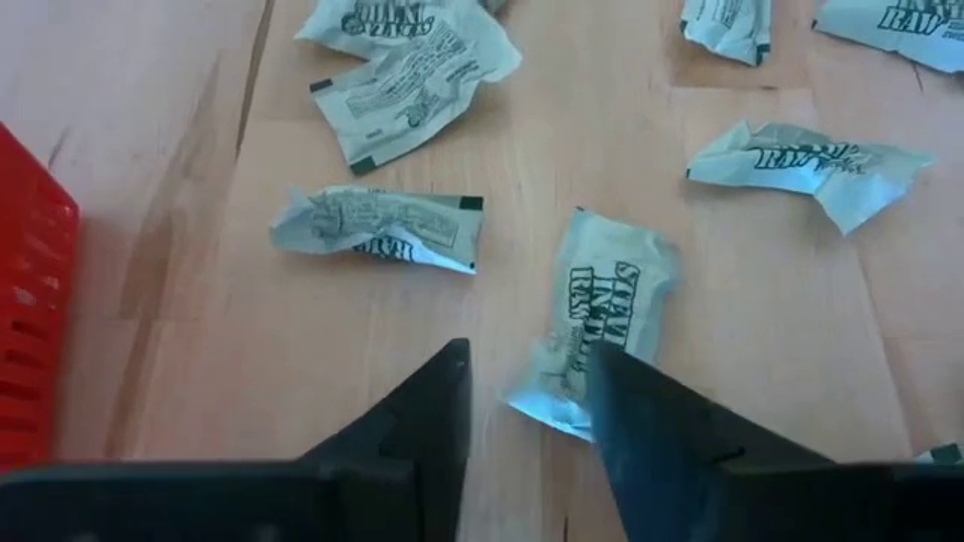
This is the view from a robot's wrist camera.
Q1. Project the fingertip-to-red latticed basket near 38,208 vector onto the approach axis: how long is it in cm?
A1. 2.1 centimeters in the pointing direction.

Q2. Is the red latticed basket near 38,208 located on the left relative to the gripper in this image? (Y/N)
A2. Y

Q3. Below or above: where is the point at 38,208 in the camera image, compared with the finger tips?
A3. The point at 38,208 appears above the finger tips in the camera image.

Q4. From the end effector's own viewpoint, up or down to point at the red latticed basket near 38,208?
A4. Up, as the camera sees it.

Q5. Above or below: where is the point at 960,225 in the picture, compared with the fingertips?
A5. In the picture, the point at 960,225 is above the fingertips.

